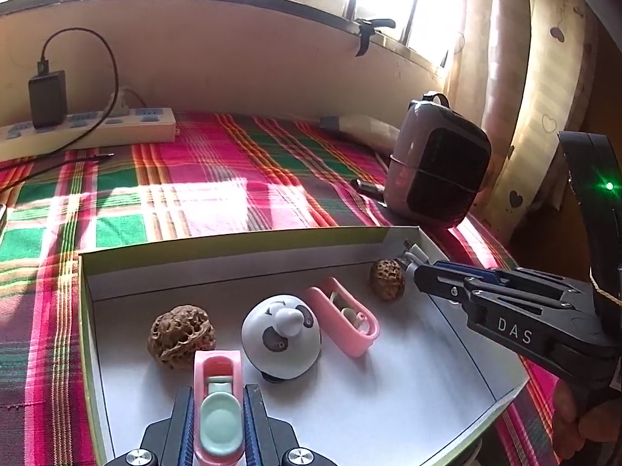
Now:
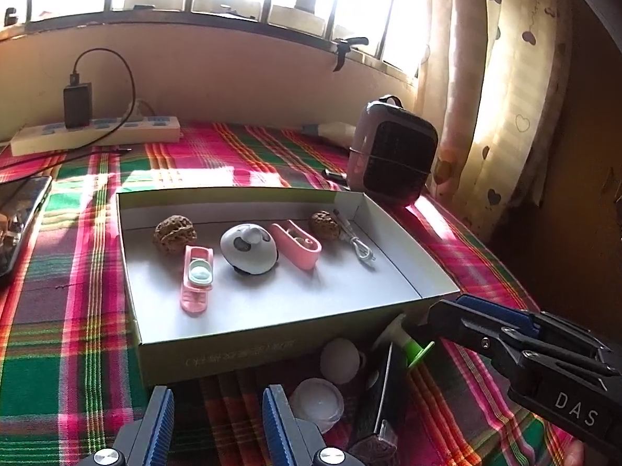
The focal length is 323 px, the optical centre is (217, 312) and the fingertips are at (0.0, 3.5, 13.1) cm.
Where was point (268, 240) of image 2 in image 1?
[310, 324]
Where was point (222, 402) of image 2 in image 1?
out of view
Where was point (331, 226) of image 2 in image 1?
[388, 287]
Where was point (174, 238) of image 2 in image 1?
[182, 354]
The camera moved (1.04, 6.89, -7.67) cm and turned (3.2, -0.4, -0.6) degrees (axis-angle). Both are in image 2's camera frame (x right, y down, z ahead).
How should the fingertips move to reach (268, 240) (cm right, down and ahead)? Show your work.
In image 1: (310, 324)
Lens distortion: small
With the camera's turn undone = (310, 324) rotated by (-3.2, 0.4, 0.6) degrees = (313, 343)
Disparity in y = 343 − 240 = 103 px
Pixels from centre = 343 − 312 = 31 px
Depth = (focal length × move down − pixels from centre × move ahead) / disparity = (323 × 6.89 − 31 × (-7.67)) / 103 = (2225.47 − (-237.77)) / 103 = 2463.24 / 103 = 23.9 cm
Right of the camera ≈ 3.9 cm
Down from the camera ≈ -5.5 cm
From the fingertips = (right, down, depth) − fingertips = (3.9, -5.5, 23.9) − (0.0, 3.5, 13.1) = (3.9, -9.0, 10.8) cm
Between the fingers? no
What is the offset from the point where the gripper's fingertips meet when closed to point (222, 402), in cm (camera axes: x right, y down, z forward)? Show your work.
In image 1: out of view, so can't triangulate
Estimated depth ≈ 16.3 cm
Right of the camera = (x − centre x) × depth / focal length = (222 − 217) × 16.3 / 323 = 0.3 cm
Down from the camera = (y − centre y) × depth / focal length = (402 − 312) × 16.3 / 323 = 4.5 cm
From the fingertips = (right, down, depth) − fingertips = (0.3, 4.5, 16.3) − (0.0, 3.5, 13.1) = (0.3, 1.0, 3.2) cm
Between the fingers? no
